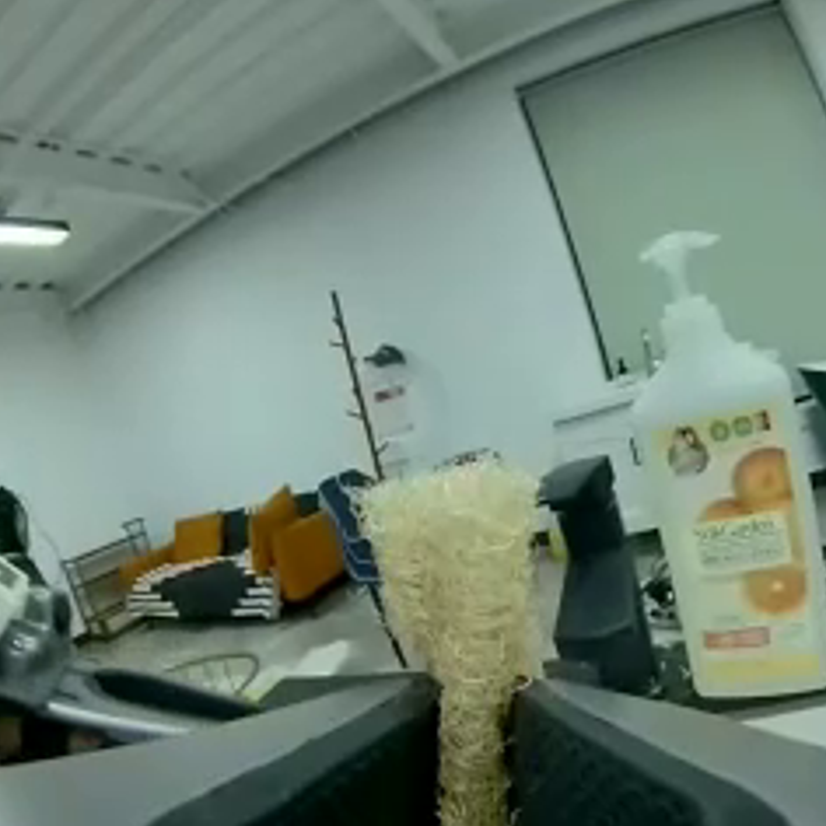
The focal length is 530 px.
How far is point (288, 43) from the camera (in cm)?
232.6
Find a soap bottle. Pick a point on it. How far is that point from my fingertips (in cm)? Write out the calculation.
Where the fingertips would meet: at (448, 674), depth: about 10.7 cm
Soap bottle: at (719, 516), depth: about 30.3 cm
Forward = object depth - fingertip depth = 30.3 - 10.7 = 19.6 cm
Right of the fingertips: about 15.1 cm
Down from the fingertips: about 0.2 cm
Straight-line distance = sqrt(forward^2 + right^2 + down^2) = sqrt(19.6^2 + 15.1^2 + 0.2^2) = 24.7 cm
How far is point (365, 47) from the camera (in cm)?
255.6
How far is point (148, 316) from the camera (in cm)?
384.3
